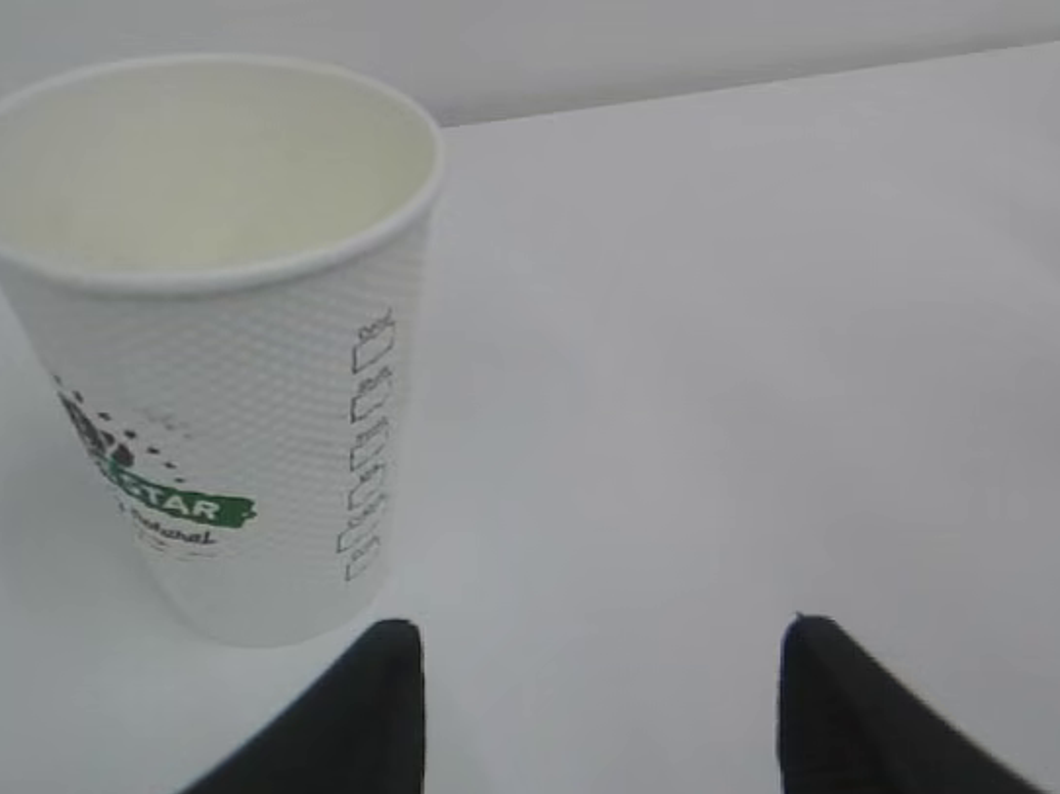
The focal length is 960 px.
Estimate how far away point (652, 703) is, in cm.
23.0
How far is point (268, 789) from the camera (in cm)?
7.9
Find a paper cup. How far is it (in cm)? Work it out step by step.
Location: (200, 225)
Endpoints: (143, 548), (215, 57)
Apparent size = √((215 − 143)² + (548 − 57)²) = 496 px
True size ≈ 10.5 cm
Depth = focal length × true size / apparent size = 960 × 10.5 / 496 = 20.3 cm
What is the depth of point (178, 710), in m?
0.22
